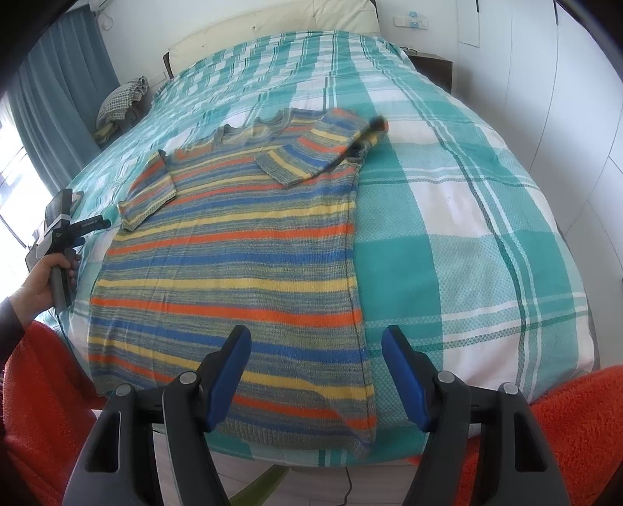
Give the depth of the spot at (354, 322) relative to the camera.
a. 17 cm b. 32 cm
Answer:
a.
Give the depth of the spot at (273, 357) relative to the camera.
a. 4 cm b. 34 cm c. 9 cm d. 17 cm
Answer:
d.
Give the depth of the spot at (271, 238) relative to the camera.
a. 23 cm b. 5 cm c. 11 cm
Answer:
a.
